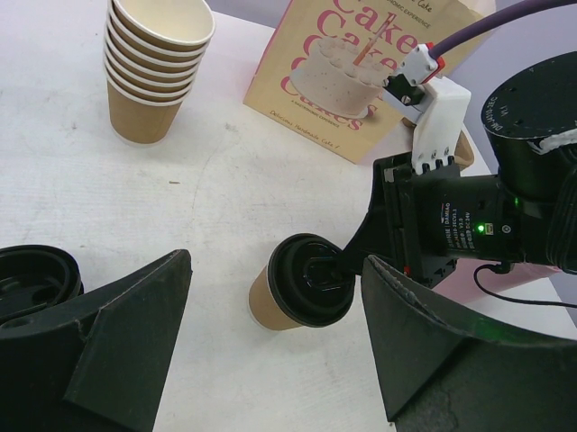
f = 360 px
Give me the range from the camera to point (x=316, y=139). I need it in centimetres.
56.6
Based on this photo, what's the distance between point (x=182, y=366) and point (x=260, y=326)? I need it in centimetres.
9.1
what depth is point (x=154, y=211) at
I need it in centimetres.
39.6
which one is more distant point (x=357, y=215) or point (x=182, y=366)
point (x=357, y=215)
